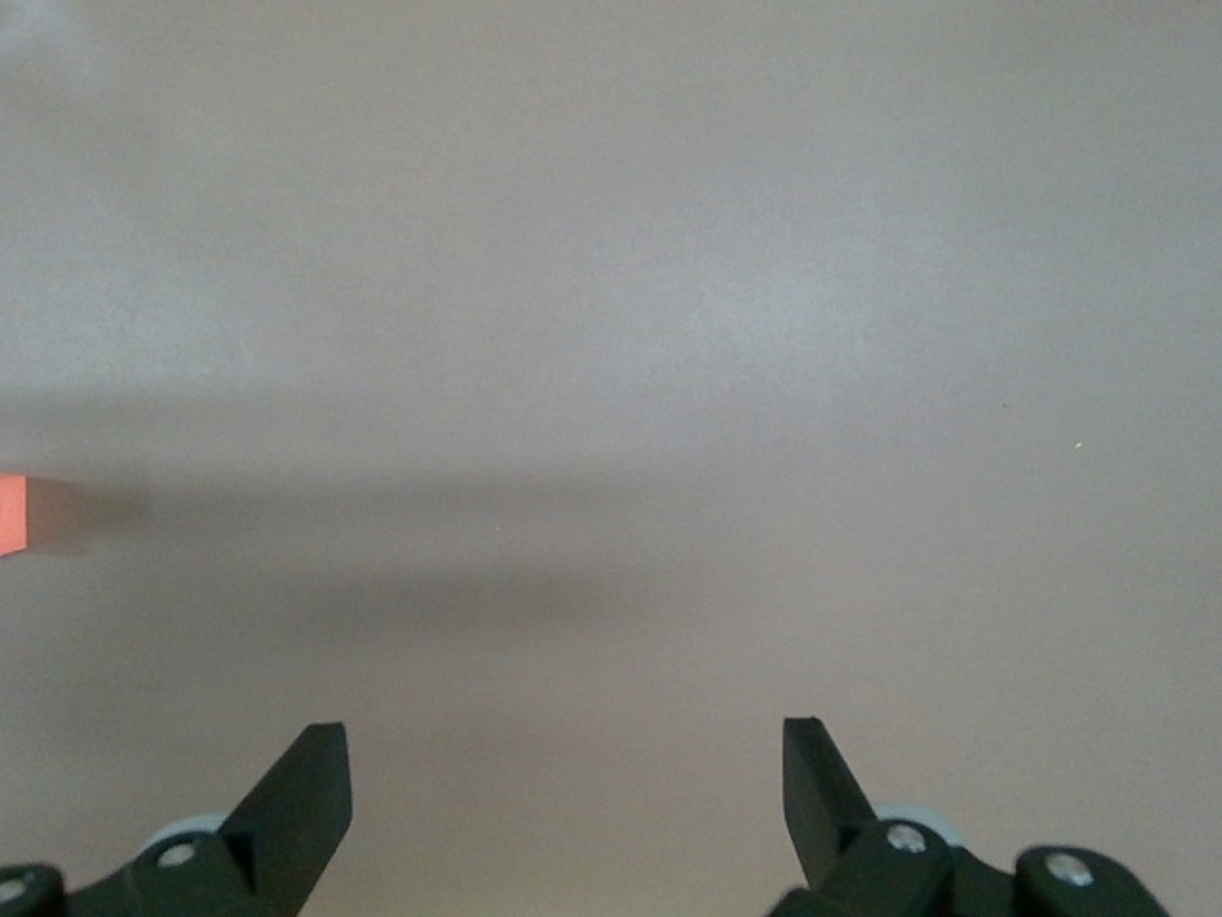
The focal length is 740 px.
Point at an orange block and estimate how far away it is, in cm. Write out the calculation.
Pixel: (14, 533)
Opposite edges: (14, 476), (14, 551)
Apparent size = 551 - 476 = 75 px
Actual size ~ 6.2 cm
Depth = focal length * actual size / apparent size = 740 * 6.2 / 75 = 61.2 cm
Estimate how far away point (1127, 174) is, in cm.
55.5
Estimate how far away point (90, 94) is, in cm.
58.6
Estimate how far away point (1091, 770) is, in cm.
60.2
